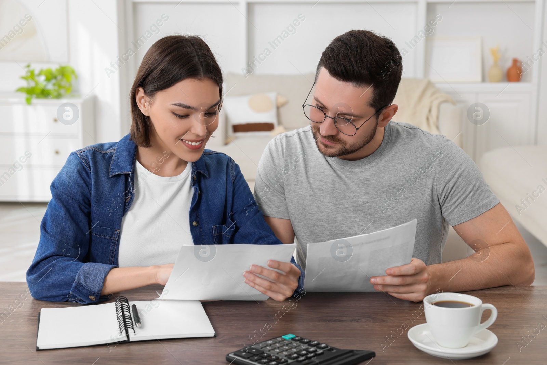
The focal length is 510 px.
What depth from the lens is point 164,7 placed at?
15.3 ft

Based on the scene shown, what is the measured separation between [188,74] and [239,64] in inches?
143

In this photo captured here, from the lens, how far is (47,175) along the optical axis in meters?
4.05

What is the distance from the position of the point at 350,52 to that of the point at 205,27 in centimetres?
365

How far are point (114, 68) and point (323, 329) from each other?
4026 millimetres

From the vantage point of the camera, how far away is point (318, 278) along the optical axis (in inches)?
41.4

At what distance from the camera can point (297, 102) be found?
4254 mm

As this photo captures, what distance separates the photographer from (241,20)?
462 cm

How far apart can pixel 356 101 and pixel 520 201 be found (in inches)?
73.7

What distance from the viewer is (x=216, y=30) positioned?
4.73m

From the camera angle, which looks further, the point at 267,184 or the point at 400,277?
the point at 267,184

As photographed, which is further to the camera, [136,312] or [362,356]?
[136,312]

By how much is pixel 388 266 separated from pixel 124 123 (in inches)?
155

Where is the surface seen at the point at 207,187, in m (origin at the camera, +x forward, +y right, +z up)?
(1.33, -0.17, -0.01)

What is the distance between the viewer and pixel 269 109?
13.5 ft

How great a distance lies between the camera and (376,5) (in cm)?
462

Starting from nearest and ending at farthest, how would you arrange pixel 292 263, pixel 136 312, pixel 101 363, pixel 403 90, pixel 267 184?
1. pixel 101 363
2. pixel 136 312
3. pixel 292 263
4. pixel 267 184
5. pixel 403 90

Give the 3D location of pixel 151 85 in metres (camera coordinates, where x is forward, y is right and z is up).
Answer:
(1.26, -0.30, 0.24)

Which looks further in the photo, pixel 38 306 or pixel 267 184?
pixel 267 184

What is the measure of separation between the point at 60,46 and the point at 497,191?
12.3 feet

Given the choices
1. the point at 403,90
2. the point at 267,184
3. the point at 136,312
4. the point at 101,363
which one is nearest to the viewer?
the point at 101,363

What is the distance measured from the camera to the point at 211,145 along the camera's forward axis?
366 centimetres

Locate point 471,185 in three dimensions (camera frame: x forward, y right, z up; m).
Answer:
(1.33, 0.52, -0.01)
